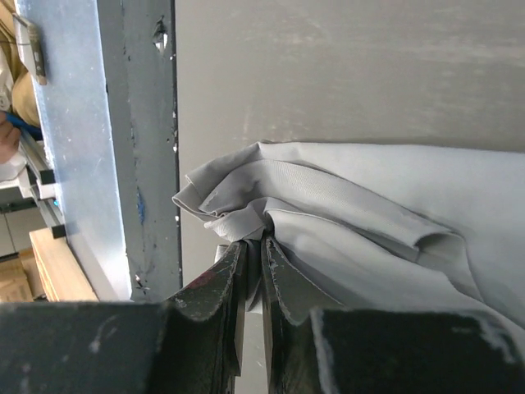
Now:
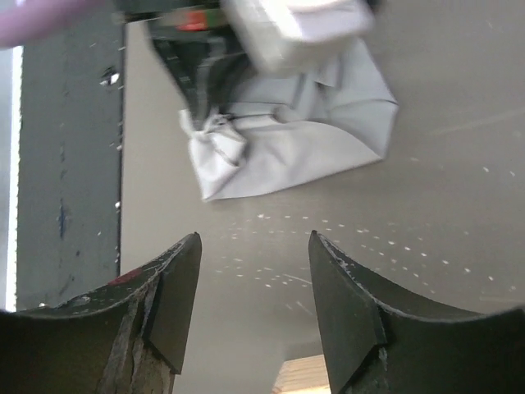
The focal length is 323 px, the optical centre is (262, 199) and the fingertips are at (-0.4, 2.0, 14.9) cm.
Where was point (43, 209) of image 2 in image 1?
[129, 193]
